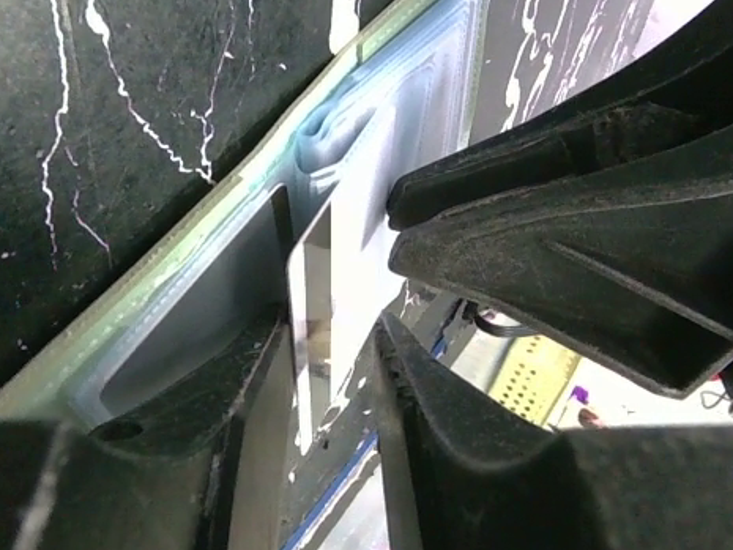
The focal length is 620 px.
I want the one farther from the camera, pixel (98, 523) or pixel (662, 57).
pixel (662, 57)
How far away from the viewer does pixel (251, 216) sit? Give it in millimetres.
121
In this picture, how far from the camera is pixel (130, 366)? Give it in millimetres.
106
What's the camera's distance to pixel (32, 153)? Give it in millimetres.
77
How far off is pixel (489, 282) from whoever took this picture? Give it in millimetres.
153
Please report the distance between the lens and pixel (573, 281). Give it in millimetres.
151
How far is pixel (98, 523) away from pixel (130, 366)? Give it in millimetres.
68
